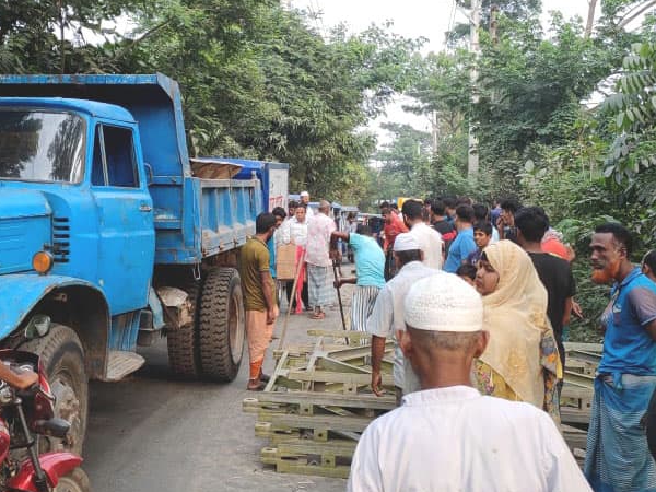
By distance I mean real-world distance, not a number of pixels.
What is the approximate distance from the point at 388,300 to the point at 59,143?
262 cm

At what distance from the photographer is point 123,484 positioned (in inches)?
212

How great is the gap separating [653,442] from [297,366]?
4564 millimetres

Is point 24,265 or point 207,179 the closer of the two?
point 24,265

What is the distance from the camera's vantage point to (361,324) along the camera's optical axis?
31.4ft

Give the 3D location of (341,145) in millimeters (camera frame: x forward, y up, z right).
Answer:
(25147, 2984, 379)

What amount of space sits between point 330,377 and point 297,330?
216 inches

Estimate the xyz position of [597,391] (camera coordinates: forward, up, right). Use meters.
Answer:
(4.34, -0.75, 1.37)

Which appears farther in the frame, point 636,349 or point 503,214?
point 503,214

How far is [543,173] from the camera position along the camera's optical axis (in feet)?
45.5

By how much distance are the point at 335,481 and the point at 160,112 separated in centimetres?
369

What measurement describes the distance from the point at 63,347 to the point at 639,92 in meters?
6.17

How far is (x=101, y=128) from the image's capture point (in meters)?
6.20

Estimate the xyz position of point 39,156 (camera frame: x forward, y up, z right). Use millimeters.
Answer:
(5783, 635, -2047)

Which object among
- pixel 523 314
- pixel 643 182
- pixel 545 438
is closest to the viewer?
pixel 545 438

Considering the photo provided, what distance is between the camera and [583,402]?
6219 mm

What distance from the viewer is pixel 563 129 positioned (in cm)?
1804

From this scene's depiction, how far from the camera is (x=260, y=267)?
8.11 m

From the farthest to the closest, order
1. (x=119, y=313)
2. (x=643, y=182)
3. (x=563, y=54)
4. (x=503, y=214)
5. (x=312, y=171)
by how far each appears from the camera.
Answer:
(x=312, y=171) → (x=563, y=54) → (x=503, y=214) → (x=643, y=182) → (x=119, y=313)

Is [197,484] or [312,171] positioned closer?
[197,484]

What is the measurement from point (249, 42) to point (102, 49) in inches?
124

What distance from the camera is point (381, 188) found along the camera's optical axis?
6064 cm

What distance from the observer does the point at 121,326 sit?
6.63 metres
